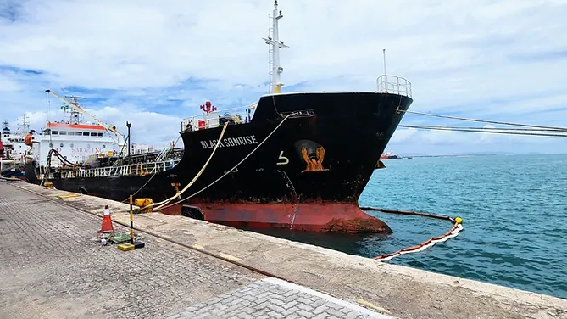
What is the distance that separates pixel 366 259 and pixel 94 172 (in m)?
20.7

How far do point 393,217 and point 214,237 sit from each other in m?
10.9

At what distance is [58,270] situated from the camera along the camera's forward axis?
18.0ft

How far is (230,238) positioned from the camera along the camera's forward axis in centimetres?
703

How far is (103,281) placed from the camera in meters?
4.87

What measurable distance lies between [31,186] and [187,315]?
30651 mm

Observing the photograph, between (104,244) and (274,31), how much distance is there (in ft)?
31.9

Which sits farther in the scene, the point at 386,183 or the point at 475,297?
the point at 386,183

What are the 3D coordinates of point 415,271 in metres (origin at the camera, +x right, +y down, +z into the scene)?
(1.77, 1.50, 4.65)

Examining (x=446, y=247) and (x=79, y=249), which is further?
(x=446, y=247)

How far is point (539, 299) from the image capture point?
3.65m

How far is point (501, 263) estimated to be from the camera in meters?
9.09

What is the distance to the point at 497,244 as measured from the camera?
10892 mm

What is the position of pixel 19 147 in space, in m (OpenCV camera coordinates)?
(-36.42, -1.72, 49.76)

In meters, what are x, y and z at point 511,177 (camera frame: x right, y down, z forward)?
(26.90, 2.14, 40.50)

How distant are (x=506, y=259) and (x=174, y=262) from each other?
8753mm

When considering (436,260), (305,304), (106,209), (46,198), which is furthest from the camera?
(46,198)

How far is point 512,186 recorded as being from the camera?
30049 mm

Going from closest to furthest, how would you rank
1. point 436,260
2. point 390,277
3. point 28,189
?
point 390,277 < point 436,260 < point 28,189

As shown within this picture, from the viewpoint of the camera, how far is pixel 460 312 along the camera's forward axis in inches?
137

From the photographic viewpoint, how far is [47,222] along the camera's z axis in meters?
10.0

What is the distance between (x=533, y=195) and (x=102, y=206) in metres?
25.4

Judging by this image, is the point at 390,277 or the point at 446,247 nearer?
the point at 390,277
